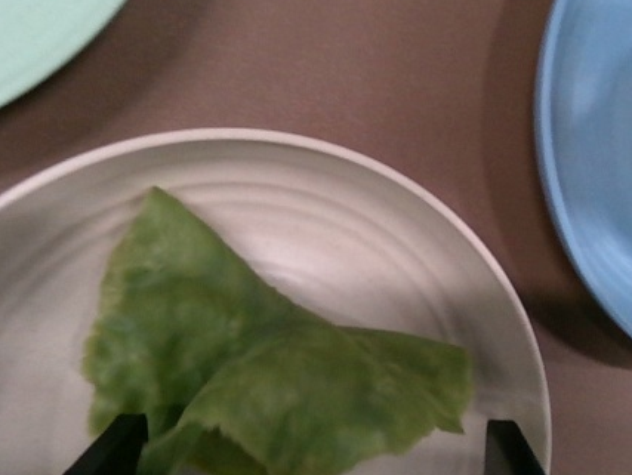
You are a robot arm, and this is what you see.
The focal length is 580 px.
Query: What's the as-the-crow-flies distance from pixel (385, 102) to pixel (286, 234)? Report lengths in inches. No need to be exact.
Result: 2 inches
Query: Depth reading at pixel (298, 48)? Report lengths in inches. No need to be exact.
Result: 7 inches
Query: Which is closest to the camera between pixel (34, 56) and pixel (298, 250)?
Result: Pixel (34, 56)
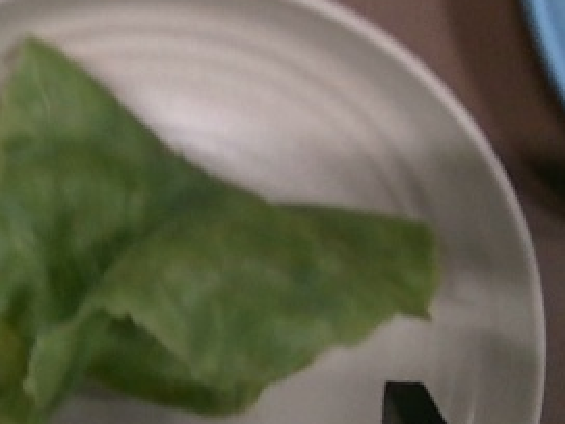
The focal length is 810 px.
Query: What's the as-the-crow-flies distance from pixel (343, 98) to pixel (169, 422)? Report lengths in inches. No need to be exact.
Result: 4 inches
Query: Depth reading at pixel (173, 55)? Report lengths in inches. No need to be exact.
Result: 7 inches
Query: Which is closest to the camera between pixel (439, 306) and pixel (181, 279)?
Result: Pixel (181, 279)
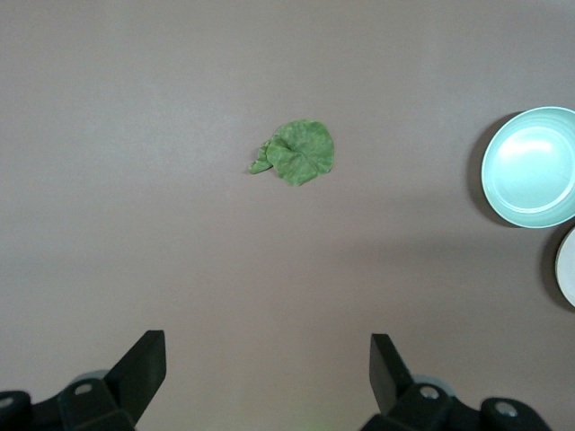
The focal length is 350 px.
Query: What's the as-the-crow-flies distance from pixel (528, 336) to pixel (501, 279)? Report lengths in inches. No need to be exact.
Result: 5 inches
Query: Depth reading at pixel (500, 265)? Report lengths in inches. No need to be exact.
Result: 25 inches
